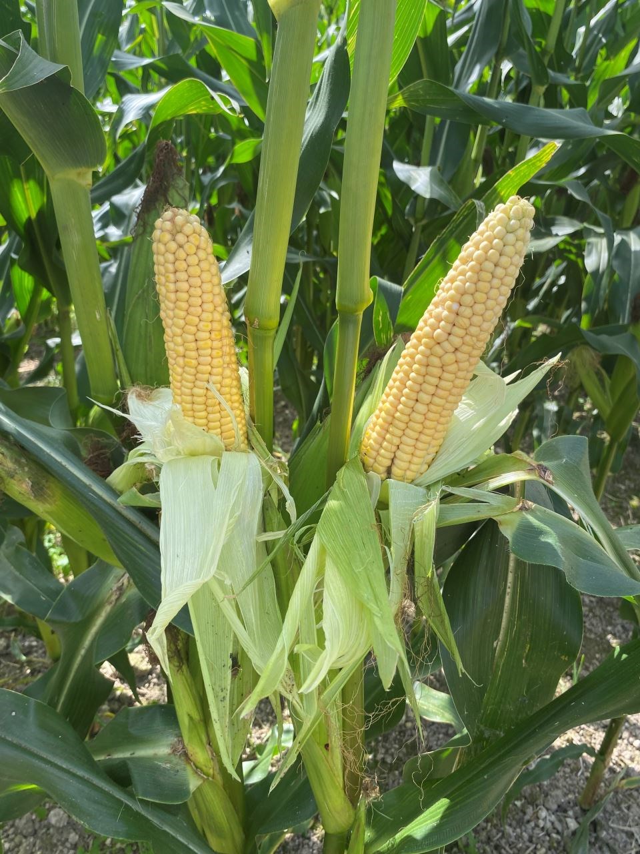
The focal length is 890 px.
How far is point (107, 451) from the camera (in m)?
0.690
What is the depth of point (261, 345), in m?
0.556
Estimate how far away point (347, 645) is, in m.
0.522
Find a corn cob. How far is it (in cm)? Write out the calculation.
Pixel: (447, 347)
Edges: (381, 475), (521, 201)
Apparent size = √((521 − 381)² + (475 − 201)²) = 308 px
Physical size ≈ 18.0 cm
Distance = focal length × physical size ÷ apparent size = 890 × 18.0 ÷ 308 = 52.0 cm
